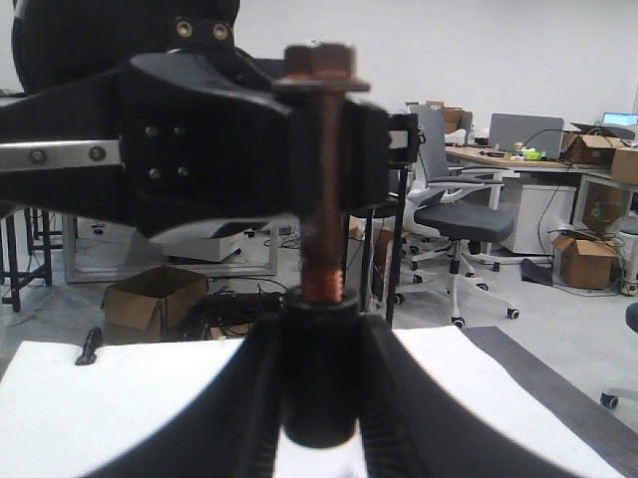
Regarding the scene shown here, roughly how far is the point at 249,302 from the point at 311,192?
6.580ft

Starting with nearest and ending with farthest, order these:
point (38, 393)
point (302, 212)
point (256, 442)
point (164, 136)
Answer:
1. point (256, 442)
2. point (302, 212)
3. point (164, 136)
4. point (38, 393)

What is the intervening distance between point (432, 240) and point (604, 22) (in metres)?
3.29

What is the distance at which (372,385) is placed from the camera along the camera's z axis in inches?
3.76

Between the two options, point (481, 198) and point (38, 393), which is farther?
point (481, 198)

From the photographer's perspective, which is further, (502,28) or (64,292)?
(502,28)

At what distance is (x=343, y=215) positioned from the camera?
10.4cm

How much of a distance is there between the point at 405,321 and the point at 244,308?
34.74 inches

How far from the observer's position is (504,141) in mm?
3778

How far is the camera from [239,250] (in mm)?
3281

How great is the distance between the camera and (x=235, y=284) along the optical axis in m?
2.75

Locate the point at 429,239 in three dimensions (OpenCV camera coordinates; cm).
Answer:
(71.9, 15.2, 322.4)

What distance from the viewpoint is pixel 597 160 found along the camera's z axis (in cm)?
333.8

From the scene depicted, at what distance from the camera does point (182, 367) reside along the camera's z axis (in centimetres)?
59.8

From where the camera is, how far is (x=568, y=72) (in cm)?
481.1

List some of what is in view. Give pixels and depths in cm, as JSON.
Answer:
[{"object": "sleeve", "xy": [320, 328], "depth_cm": 10.3}]

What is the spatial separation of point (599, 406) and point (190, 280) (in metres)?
1.87

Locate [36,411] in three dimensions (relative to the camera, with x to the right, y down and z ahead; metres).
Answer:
(-0.290, 0.199, 0.501)
